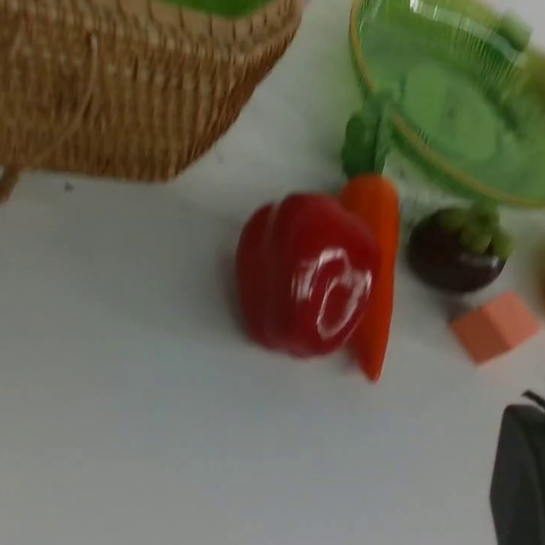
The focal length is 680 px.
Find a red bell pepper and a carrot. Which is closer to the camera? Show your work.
Red bell pepper: pixel (307, 256), depth ≈ 34.7 cm
Carrot: pixel (368, 197), depth ≈ 43.3 cm
Depths: 34.7 < 43.3
Answer: red bell pepper
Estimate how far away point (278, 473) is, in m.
0.37
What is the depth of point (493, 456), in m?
0.46
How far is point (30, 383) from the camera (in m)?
0.32
